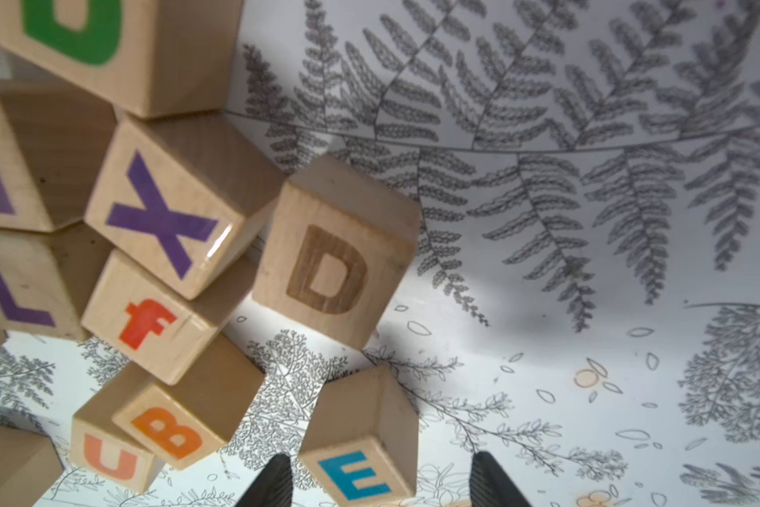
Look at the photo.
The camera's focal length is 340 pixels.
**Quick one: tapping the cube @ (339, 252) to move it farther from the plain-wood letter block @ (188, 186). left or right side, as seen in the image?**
left

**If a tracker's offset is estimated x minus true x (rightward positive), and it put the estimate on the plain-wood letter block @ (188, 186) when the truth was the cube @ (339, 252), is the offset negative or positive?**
negative

